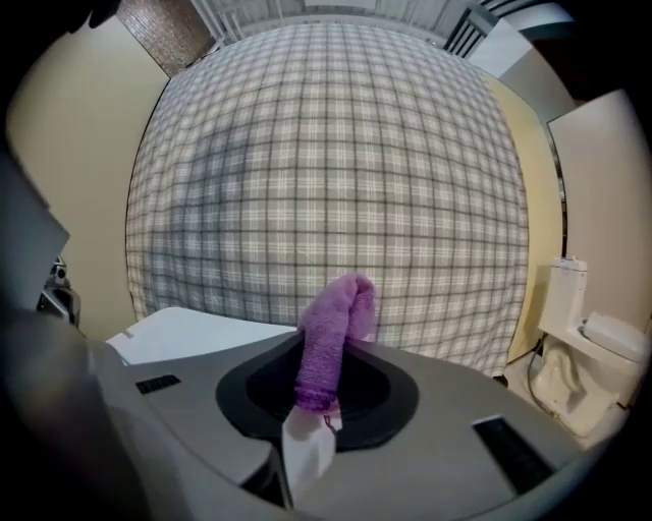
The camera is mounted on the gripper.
Operator: How far away does the spot at (410, 143) sit from the point where this was shot?
Options: 35 centimeters | 19 centimeters
Robot: 35 centimeters
Operator: Depth ordering question: the cloth seen at (331, 336) in front of the spot at (336, 171) relative to the camera?
Options: No | Yes
Robot: Yes
Operator: Looking at this photo, what's the depth of the spot at (279, 314)?
Options: 131 centimeters | 40 centimeters | 22 centimeters | 72 centimeters
Robot: 40 centimeters
Operator: So how far away from us is the spot at (349, 248) in this picture?
Options: 134 centimeters | 71 centimeters | 38 centimeters
Robot: 38 centimeters
Operator: Estimate depth: the spot at (464, 248).
Options: 66 centimeters | 12 centimeters | 37 centimeters | 21 centimeters
Robot: 37 centimeters
Operator: How much distance separates the camera from the spot at (350, 230)?
Options: 37 centimeters | 66 centimeters
Robot: 37 centimeters
